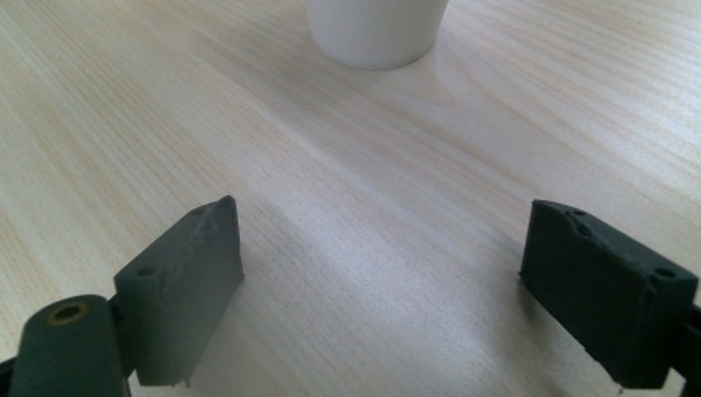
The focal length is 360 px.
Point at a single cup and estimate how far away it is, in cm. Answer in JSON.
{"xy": [377, 30], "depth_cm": 12.7}
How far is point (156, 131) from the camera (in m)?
0.130
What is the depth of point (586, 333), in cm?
7.1
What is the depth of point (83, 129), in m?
0.130
